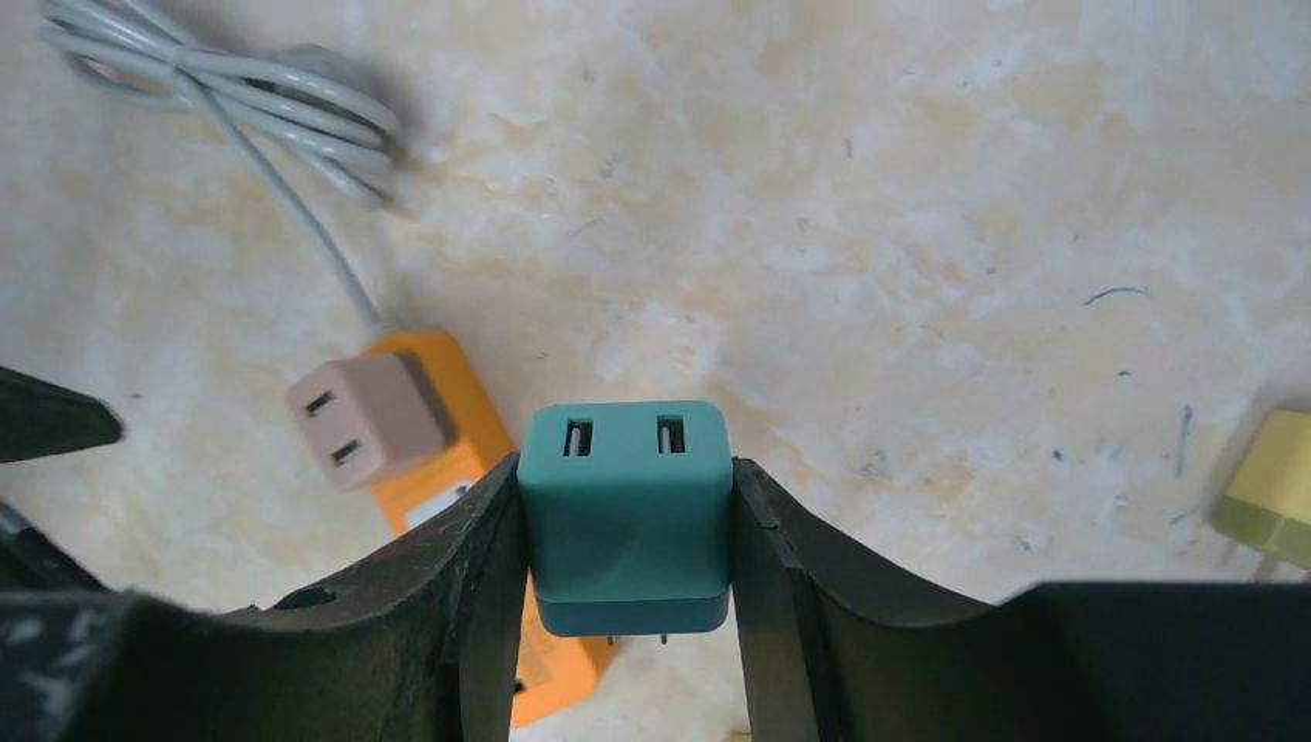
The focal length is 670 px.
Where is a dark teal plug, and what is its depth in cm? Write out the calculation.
Position in the image: (625, 510)
Endpoints: (623, 402), (630, 634)
Span in pixels = sqrt((630 - 623)^2 + (634 - 402)^2) = 232 px
True span: about 4.7 cm
Depth = focal length * true span / span in pixels = 670 * 4.7 / 232 = 13.6 cm
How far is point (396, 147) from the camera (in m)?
0.285
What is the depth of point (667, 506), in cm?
12.4
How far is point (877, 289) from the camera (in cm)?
24.4
